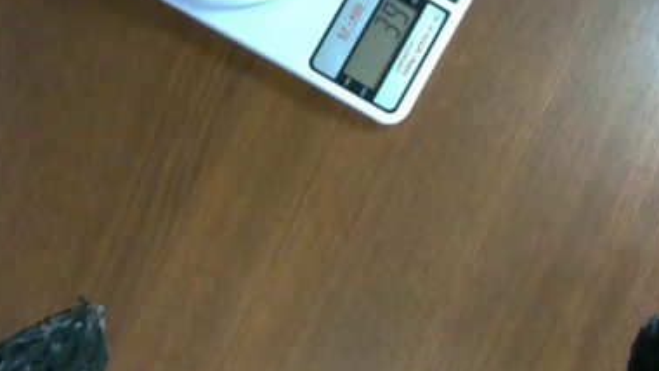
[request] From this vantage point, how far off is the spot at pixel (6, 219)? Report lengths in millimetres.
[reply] I'd say 346 millimeters.
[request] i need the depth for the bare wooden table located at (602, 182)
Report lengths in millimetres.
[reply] Approximately 323 millimeters.
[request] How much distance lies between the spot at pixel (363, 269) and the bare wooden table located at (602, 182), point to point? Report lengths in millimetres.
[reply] Best guess: 151 millimeters.
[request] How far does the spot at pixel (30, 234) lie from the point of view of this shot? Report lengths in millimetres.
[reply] Close to 345 millimeters.
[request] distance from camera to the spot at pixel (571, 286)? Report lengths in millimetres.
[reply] The camera is 325 millimeters from the spot at pixel (571, 286).
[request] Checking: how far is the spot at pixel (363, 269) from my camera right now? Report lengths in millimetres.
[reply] Around 332 millimeters.
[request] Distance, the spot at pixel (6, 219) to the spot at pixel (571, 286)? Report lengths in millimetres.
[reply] About 334 millimeters apart.
